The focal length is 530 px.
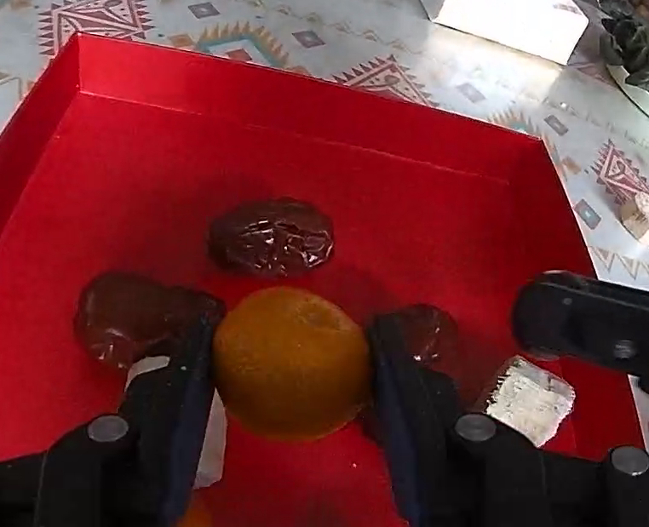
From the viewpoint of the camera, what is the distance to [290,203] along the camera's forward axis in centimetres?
18.6

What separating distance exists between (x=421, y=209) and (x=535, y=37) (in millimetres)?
255

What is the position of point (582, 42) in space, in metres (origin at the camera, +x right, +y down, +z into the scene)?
(0.282, -0.226, 0.478)

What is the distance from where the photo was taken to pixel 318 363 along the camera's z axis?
97 mm

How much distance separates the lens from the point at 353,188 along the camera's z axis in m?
0.231

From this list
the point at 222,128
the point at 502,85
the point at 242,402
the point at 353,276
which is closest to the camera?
the point at 242,402

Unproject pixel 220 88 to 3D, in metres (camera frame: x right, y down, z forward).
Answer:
(-0.046, -0.077, 0.220)

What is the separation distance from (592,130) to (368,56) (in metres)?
0.183

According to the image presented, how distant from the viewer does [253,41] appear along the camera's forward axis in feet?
0.955

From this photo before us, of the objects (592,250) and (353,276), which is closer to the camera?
(353,276)

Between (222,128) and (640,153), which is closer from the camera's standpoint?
(222,128)

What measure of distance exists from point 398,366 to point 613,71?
48.2 cm

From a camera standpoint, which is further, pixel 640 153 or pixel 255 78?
pixel 640 153

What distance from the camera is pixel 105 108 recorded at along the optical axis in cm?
21.6

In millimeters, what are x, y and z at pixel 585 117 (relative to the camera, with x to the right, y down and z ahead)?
(206, -108, 362)

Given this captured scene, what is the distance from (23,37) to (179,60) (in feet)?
0.372

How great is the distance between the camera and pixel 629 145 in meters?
0.361

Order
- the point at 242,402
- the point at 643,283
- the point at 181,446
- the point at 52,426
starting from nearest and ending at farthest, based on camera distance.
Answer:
the point at 181,446
the point at 242,402
the point at 52,426
the point at 643,283

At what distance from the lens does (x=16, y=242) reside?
0.165m

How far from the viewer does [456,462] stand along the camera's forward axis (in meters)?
0.070

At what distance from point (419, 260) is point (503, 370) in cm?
7.0

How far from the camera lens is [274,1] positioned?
13.08 inches

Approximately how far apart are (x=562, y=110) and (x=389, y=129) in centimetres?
19.7
